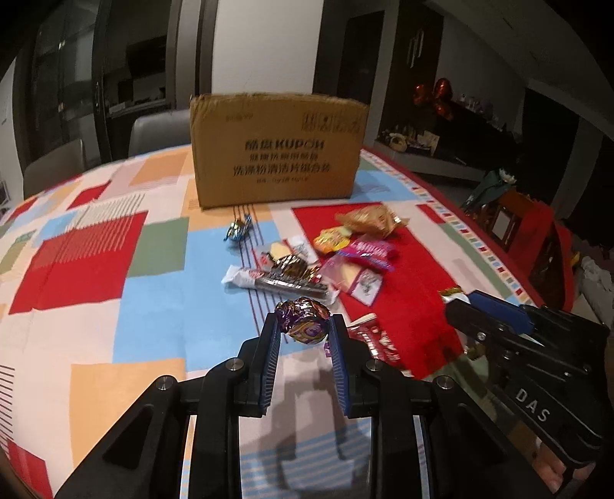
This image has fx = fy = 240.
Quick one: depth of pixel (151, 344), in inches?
The camera is 6.2 inches from pixel (151, 344).

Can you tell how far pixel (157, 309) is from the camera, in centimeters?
About 18.3 centimeters.

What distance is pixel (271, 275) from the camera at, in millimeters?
Pixel (271, 275) sits about 208 millimeters away.

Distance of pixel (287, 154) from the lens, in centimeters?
Somewhere near 28.4 centimeters.

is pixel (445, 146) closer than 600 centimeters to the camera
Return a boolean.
True

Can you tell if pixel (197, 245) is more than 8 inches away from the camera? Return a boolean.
True

